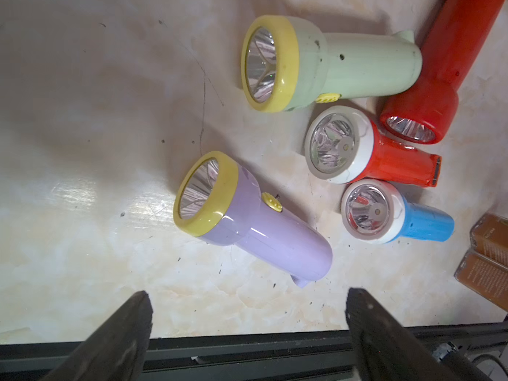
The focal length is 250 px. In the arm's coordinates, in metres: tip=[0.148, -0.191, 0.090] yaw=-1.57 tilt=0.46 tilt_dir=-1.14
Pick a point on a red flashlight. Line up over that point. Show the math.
Red flashlight: pixel (417, 113)
Where the gripper would land: (215, 248)
Error right in the picture ~ 0.152 m
Error up in the picture ~ 0.060 m
Picture right, in the arm's axes = (cos(yaw), sin(yaw)) = (cos(-1.57), sin(-1.57)) = (0.001, -1.000)
Picture up, in the arm's axes = (-sin(yaw), cos(yaw)) = (1.000, 0.001)
Move = error right * picture right + error up * picture up = 0.152 * (0.001, -1.000) + 0.060 * (1.000, 0.001) = (0.060, -0.152) m
Target = tip + move = (0.148, -0.191) + (0.060, -0.152) = (0.208, -0.343) m
Distance to move = sqrt(0.060**2 + (-0.152)**2) = 0.163 m
Already lined up (within 0.02 m)? 0.163 >= 0.02, so no
